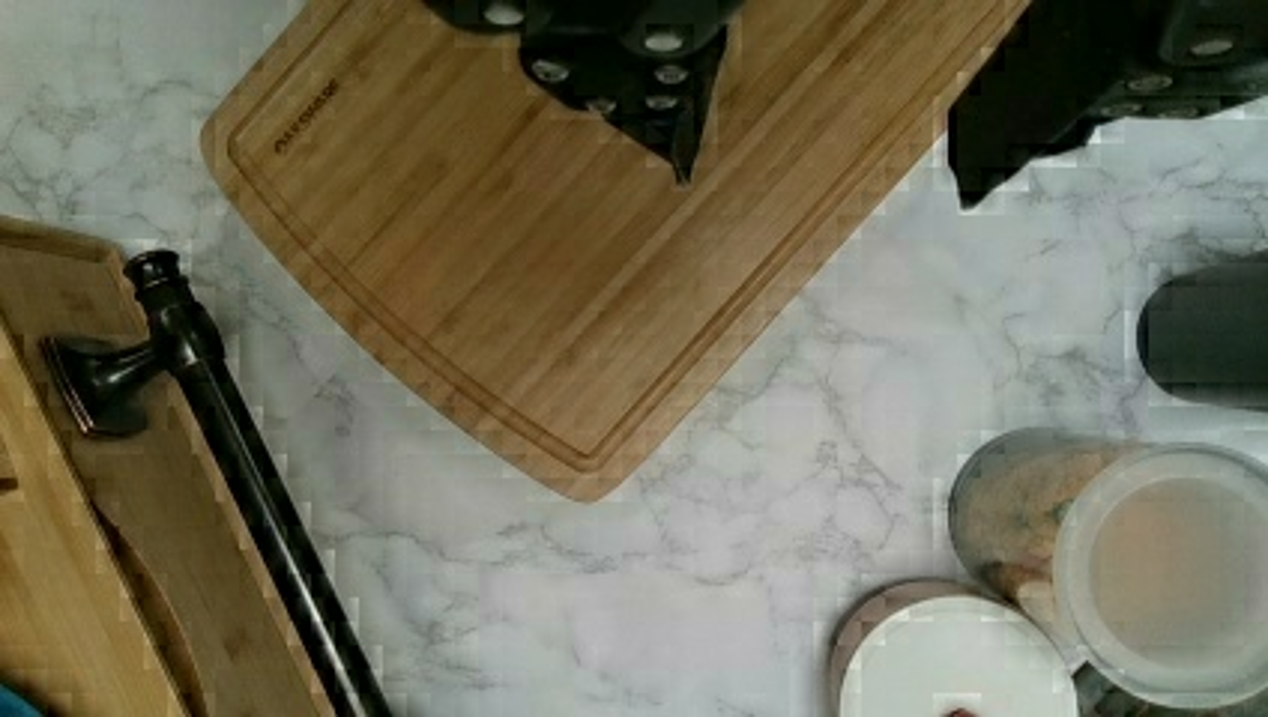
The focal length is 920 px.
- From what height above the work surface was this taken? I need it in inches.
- 19.9 inches
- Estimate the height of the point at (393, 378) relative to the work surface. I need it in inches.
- 0.0 inches
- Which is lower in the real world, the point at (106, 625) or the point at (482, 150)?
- the point at (482, 150)
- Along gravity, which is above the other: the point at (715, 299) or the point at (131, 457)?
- the point at (131, 457)
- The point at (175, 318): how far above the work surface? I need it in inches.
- 3.7 inches
